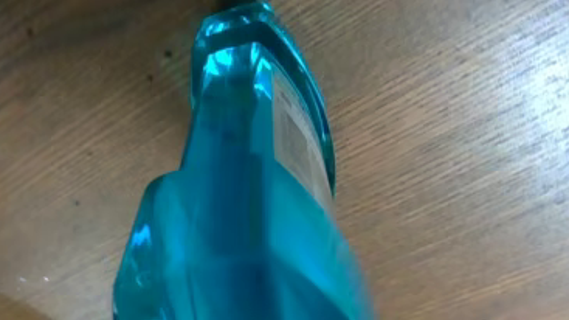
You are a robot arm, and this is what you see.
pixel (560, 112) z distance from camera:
0.191 meters
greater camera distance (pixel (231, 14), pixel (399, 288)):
pixel (399, 288)
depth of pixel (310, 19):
0.170 meters
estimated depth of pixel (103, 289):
0.229 meters
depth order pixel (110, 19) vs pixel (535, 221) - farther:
pixel (535, 221)
